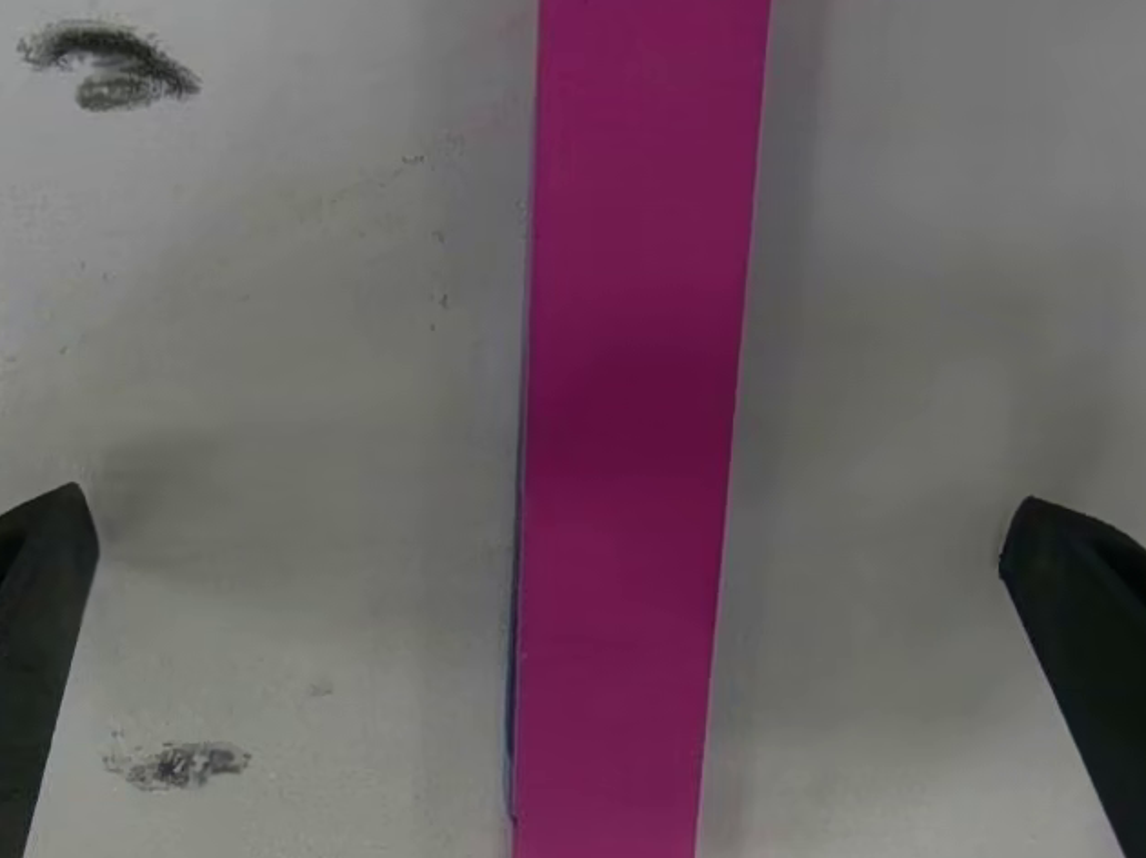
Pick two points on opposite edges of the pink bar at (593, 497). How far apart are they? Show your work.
Actual span ≈ 2.0 cm
Endpoints: (519, 495), (726, 503)
Span in pixels = √((726 − 519)² + (503 − 495)²) = 207 px
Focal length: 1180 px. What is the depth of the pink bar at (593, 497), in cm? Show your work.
Distance from the camera = focal length × actual span / span in pixels = 1180 × 2.0 / 207 = 11.4 cm
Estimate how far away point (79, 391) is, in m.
0.125
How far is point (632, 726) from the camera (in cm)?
12.3
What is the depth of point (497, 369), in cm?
12.4
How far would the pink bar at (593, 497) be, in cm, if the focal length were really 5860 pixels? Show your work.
Distance from the camera = focal length × actual span / span in pixels = 5860 × 2.0 / 207 = 56.6 cm
